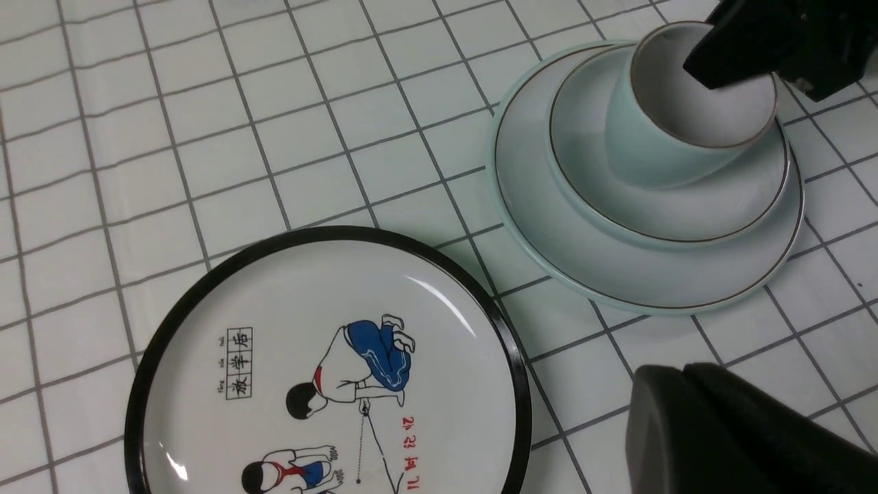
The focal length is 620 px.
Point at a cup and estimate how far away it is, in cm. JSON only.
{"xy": [656, 139], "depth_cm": 28.8}
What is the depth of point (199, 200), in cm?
35.9
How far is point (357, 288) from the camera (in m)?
0.332
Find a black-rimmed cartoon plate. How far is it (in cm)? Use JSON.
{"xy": [330, 379], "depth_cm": 31.4}
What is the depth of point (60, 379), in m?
0.315
